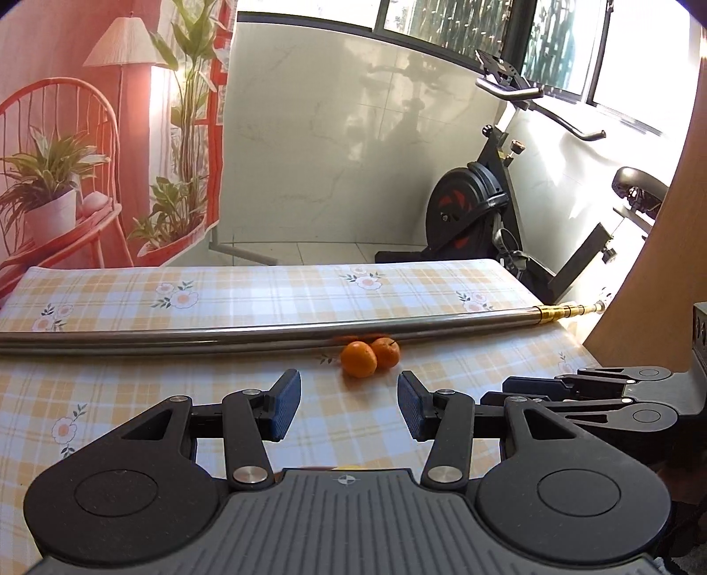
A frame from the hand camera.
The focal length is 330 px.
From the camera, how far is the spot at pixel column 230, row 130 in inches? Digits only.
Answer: 44.5
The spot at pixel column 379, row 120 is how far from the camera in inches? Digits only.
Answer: 51.3
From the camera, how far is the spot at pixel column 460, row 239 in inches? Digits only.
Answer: 50.7
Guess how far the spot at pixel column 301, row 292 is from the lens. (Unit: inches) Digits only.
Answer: 17.9
